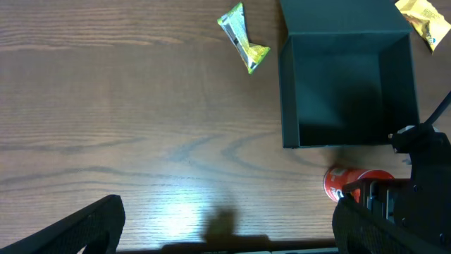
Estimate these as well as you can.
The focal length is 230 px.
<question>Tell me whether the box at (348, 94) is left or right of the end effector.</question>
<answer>right</answer>
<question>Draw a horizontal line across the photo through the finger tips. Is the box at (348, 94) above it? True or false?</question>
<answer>true</answer>
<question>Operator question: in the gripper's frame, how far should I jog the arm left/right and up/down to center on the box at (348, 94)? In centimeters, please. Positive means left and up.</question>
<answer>(-23.1, -6.3)</answer>
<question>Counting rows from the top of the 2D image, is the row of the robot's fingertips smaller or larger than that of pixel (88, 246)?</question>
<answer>smaller</answer>
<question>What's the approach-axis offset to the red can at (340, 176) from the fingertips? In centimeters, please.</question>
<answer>23.2</answer>
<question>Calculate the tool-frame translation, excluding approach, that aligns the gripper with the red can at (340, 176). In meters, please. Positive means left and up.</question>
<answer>(-0.187, -0.165)</answer>
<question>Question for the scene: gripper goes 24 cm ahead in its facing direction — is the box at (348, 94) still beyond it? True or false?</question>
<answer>true</answer>
